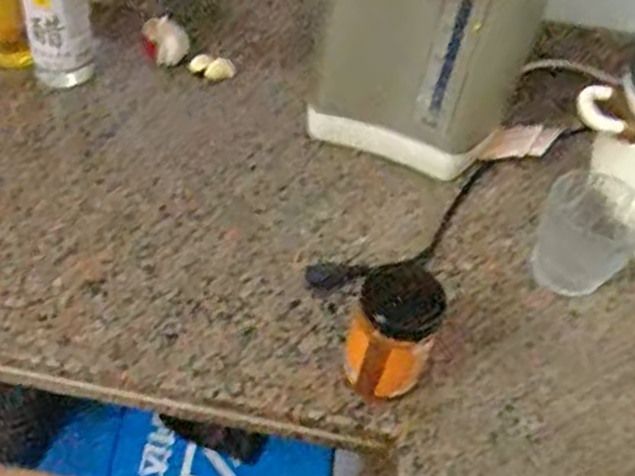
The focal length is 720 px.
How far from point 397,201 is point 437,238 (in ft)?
0.181

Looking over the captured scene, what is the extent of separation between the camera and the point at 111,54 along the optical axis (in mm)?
751

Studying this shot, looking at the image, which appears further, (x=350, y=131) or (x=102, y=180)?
(x=350, y=131)

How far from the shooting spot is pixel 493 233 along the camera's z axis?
2.300 feet

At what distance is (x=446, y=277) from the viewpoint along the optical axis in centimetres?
64.9

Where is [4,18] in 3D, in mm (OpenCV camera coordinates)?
(-340, -238, 758)

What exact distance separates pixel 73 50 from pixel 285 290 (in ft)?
1.121

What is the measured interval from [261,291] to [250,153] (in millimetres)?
174

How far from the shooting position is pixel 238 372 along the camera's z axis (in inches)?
22.18

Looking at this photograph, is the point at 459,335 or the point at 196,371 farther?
the point at 459,335

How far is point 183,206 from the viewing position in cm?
66.7

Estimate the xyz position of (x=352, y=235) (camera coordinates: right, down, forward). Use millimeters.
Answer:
(31, -3, 671)

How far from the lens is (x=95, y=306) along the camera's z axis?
586 millimetres

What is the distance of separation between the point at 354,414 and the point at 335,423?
1.8 cm

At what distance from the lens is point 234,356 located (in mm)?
571

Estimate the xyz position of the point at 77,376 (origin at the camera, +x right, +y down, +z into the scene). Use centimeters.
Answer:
(-18.5, 10.7, 54.7)

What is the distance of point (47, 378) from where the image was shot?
553 millimetres

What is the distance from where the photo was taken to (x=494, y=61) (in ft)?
2.121

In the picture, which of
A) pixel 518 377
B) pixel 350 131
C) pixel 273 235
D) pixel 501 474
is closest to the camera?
pixel 501 474

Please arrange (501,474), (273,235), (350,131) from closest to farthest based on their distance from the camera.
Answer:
(501,474) → (273,235) → (350,131)

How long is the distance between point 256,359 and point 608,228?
0.326 m

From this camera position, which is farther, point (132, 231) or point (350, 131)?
point (350, 131)

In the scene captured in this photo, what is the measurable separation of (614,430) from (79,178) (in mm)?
499
